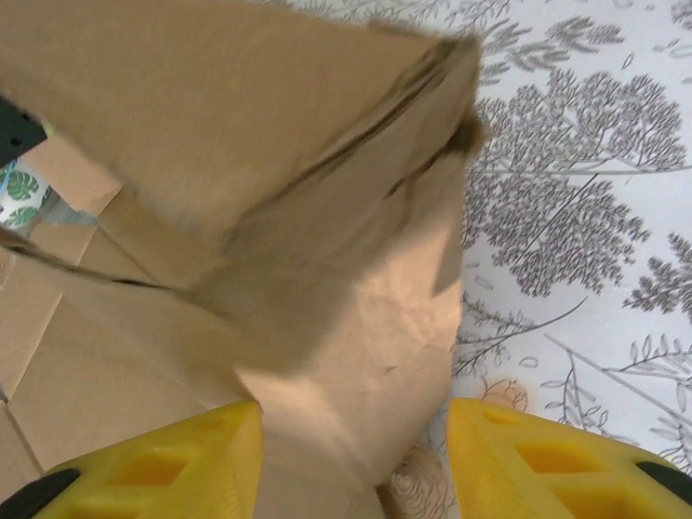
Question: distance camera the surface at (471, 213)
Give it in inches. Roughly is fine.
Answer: approximately 8 inches

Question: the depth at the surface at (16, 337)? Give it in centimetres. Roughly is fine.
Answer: approximately 33 centimetres

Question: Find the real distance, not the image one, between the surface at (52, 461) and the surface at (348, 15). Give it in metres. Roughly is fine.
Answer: approximately 0.36 metres

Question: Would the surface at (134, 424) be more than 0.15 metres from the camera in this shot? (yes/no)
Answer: yes

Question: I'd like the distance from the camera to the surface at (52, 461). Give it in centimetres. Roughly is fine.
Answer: approximately 29 centimetres

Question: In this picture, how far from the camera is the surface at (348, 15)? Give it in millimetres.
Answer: approximately 265 millimetres

